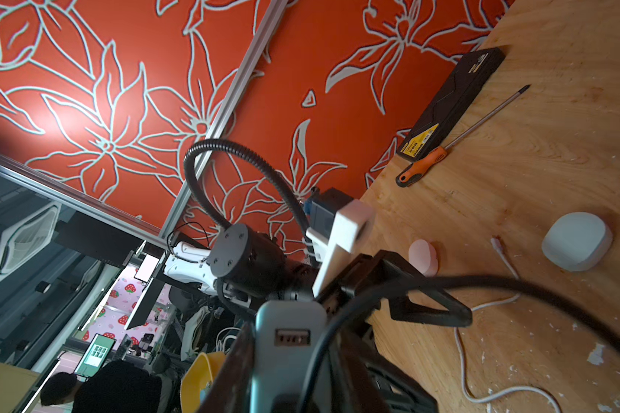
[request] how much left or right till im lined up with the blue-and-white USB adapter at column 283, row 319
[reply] About 0.4 cm to the left.
